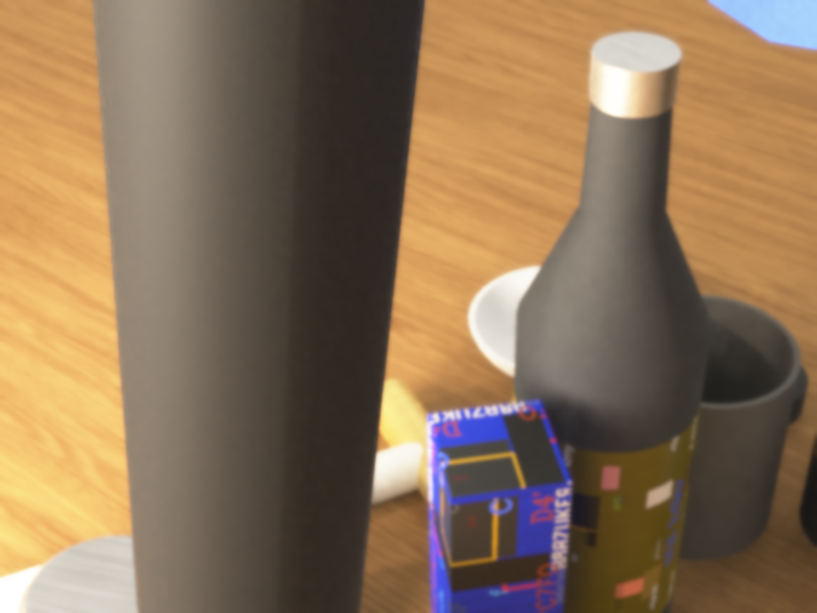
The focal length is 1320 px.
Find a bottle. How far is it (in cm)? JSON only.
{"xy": [620, 341], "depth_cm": 48.4}
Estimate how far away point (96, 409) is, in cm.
76.3
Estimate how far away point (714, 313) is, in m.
0.670
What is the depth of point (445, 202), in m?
0.929
